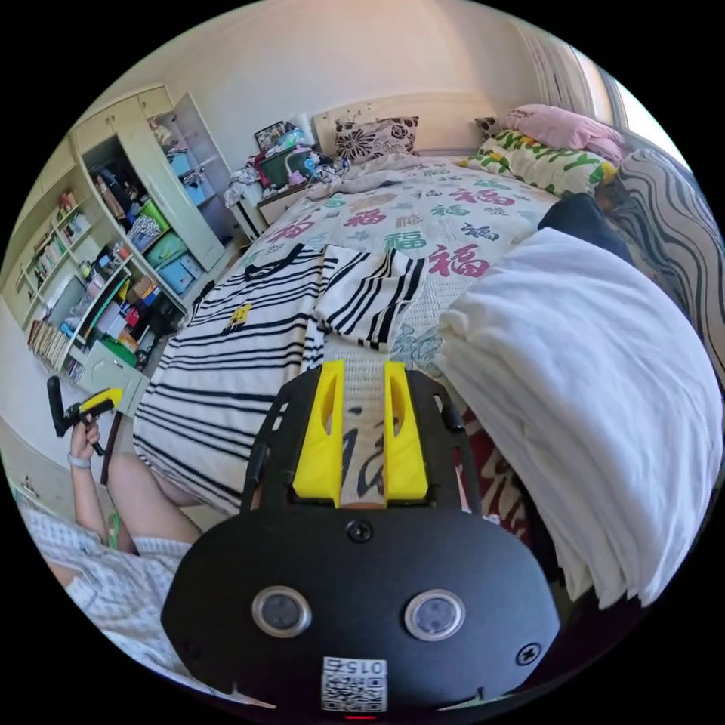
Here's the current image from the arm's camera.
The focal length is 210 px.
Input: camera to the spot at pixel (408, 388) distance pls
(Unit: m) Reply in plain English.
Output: Relative to the camera, the spot at pixel (408, 388) sits at a depth of 0.095 m.
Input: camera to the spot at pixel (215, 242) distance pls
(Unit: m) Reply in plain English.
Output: The spot at pixel (215, 242) is at a depth of 1.904 m.
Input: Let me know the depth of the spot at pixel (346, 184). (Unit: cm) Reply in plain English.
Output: In this image, the depth of the spot at pixel (346, 184) is roughly 81.8 cm.
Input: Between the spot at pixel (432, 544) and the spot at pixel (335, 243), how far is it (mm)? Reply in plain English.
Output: The 3D distance between the spot at pixel (335, 243) and the spot at pixel (432, 544) comes to 615 mm.
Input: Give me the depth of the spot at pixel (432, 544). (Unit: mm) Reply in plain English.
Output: The spot at pixel (432, 544) lies at roughly 40 mm from the camera.
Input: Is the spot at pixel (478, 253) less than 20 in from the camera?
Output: Yes
